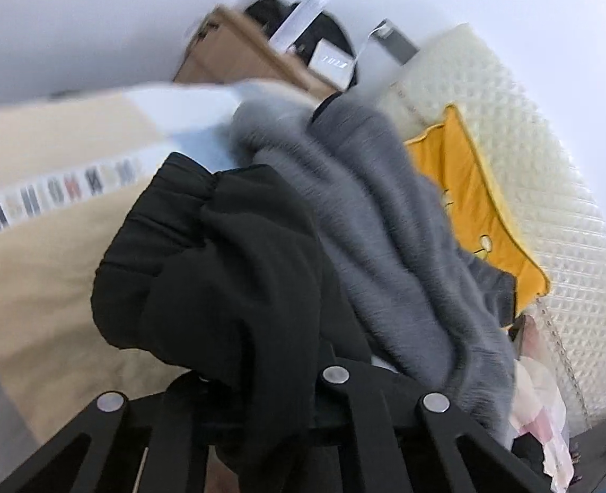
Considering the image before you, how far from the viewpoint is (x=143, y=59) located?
72.5cm

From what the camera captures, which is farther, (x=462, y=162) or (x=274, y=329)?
(x=462, y=162)

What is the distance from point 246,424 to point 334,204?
0.869 feet

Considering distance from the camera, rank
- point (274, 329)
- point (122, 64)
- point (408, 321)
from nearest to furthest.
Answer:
point (274, 329)
point (408, 321)
point (122, 64)

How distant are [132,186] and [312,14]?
2.385 ft

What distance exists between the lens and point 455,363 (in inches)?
14.62

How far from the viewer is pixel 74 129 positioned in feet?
0.72

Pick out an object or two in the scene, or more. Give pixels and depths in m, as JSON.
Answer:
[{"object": "grey fleece garment", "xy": [392, 227], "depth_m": 0.410}, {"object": "cardboard box", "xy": [238, 52], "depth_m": 0.750}]

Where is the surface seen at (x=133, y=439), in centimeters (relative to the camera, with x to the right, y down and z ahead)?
(-4.1, 5.0, 6.4)

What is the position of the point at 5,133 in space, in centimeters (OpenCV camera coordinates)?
(-23.5, -8.7, 16.6)

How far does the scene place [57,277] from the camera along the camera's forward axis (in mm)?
163

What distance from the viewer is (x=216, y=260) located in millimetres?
83

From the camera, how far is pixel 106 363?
164 mm

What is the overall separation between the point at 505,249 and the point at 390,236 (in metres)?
0.61

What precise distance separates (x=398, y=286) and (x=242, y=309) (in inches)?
12.71

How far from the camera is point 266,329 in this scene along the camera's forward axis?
7.6 cm

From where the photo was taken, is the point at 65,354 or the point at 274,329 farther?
the point at 65,354

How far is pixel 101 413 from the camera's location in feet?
0.20
